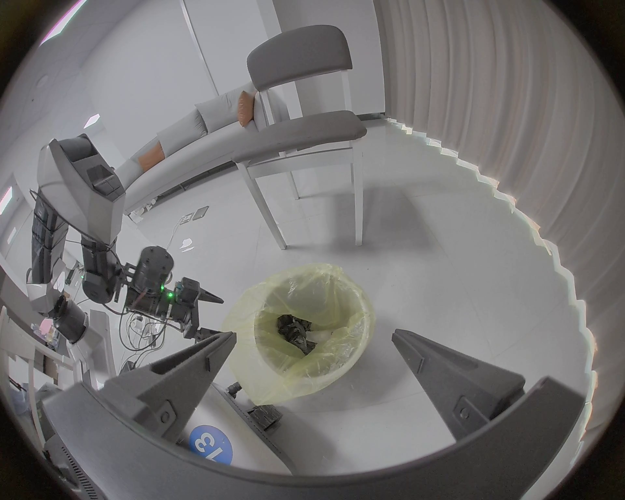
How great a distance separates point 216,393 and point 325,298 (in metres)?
0.325

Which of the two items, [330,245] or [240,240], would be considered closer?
[330,245]

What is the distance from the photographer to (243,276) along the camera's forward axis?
28.09 inches

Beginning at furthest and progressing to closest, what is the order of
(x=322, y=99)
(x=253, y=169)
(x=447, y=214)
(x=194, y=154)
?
(x=322, y=99) → (x=194, y=154) → (x=447, y=214) → (x=253, y=169)

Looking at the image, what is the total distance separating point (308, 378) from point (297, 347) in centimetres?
13.5

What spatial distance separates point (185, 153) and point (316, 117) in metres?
1.671

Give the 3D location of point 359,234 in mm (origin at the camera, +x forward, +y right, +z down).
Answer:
(631, 183, -59)

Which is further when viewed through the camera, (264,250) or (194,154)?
(194,154)

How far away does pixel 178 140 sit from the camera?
148.5 cm

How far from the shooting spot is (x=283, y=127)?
0.488m

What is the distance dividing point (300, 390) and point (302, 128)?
2.030 ft

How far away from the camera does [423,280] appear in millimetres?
527

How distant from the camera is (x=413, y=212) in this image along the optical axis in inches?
28.72

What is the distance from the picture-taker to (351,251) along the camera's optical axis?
26.41 inches

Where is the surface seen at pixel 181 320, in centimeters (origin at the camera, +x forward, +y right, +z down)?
(24.2, -23.5, 12.6)

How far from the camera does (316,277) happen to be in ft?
1.168

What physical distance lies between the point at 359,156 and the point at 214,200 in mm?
1279

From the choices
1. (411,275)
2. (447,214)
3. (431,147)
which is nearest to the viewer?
(411,275)

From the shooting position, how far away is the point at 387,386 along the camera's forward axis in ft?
1.199

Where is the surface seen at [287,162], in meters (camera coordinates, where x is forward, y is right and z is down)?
(0.439, -0.067, -0.244)

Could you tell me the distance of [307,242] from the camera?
75.2cm

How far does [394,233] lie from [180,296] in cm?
74.2
